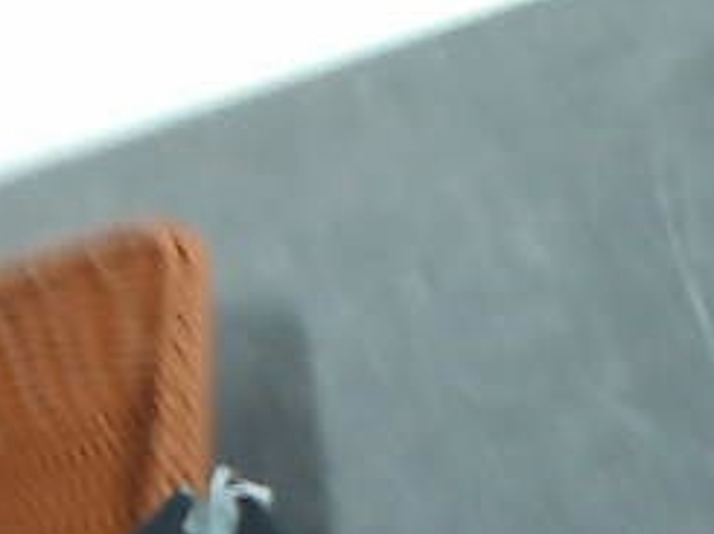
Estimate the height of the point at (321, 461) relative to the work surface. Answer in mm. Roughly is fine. 0 millimetres
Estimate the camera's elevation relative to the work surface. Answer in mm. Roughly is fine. 247 millimetres
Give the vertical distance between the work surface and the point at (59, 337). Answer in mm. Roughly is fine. 45 millimetres
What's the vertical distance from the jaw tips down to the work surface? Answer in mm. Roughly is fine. 168 millimetres
